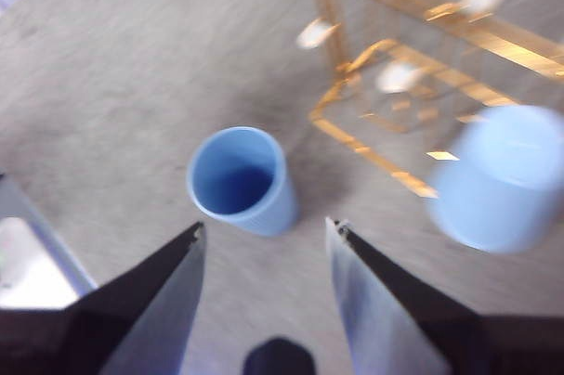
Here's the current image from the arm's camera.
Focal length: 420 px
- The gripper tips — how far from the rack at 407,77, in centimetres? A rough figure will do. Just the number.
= 21
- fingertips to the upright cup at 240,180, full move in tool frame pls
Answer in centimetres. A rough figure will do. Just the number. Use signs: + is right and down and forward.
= -3, 11, 26
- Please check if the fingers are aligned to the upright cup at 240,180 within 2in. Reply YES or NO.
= NO
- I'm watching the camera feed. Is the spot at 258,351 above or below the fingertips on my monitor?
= below
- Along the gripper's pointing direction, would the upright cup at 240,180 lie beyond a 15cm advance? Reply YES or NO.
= YES
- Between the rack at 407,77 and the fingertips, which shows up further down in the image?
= the fingertips
